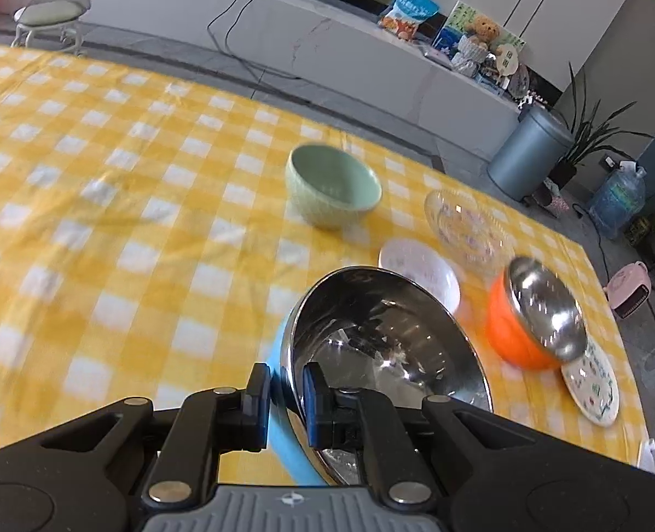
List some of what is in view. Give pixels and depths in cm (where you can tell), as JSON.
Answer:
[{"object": "small white dish", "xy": [421, 271]}, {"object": "yellow checked tablecloth", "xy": [81, 216], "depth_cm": 29.6}, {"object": "patterned plate", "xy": [592, 386], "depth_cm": 43.2}, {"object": "green bowl", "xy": [334, 192]}, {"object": "clear glass plate", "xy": [467, 228]}, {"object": "orange bowl", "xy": [535, 321]}]

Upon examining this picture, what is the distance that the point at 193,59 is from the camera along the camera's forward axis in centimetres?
136.1

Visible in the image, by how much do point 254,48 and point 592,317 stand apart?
59.05 inches

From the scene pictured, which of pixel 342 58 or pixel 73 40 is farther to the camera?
pixel 342 58

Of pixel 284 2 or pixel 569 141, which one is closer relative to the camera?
pixel 284 2

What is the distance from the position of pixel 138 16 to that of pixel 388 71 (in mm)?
1060

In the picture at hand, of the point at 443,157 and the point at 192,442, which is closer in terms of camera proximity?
the point at 192,442

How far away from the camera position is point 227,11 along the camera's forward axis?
134.1cm

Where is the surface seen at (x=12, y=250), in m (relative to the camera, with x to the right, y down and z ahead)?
(-0.244, -0.014, 0.249)

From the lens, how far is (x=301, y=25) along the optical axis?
139.7cm

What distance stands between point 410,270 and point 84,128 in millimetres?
377

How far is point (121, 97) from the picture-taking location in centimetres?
41.7

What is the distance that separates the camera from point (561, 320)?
398 mm

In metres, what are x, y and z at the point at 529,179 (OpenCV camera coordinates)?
(0.893, -0.381, 1.608)

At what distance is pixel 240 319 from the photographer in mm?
303

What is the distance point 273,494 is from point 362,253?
35.3 centimetres

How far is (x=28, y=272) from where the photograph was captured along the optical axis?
24.6cm

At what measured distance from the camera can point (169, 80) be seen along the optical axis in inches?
18.92
